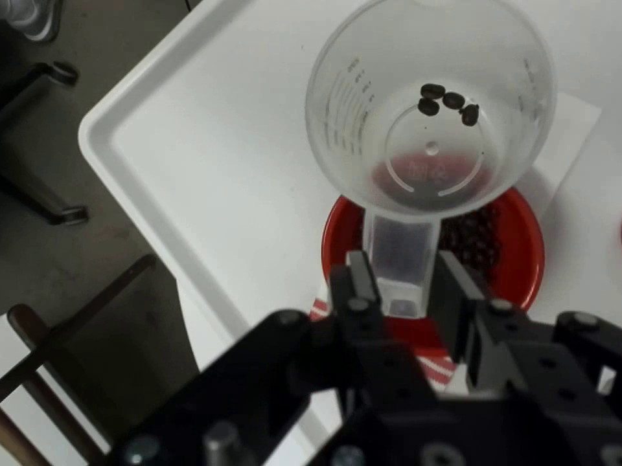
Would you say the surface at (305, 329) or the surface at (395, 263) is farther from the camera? surface at (395, 263)
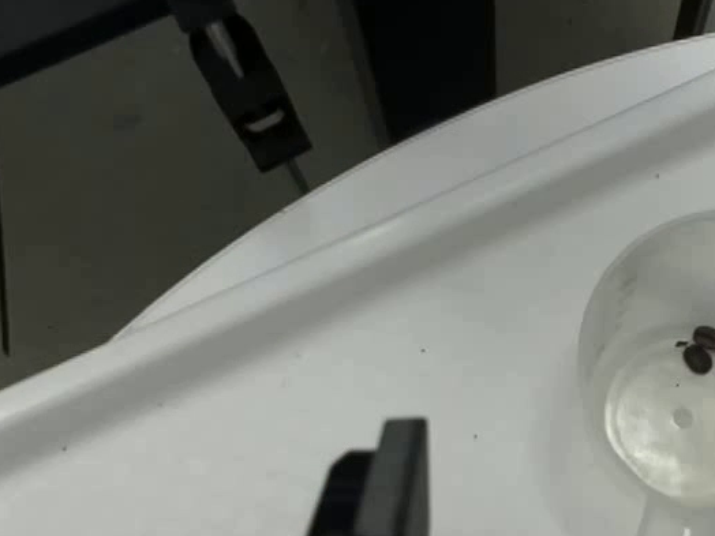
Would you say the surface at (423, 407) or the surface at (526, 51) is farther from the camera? surface at (526, 51)
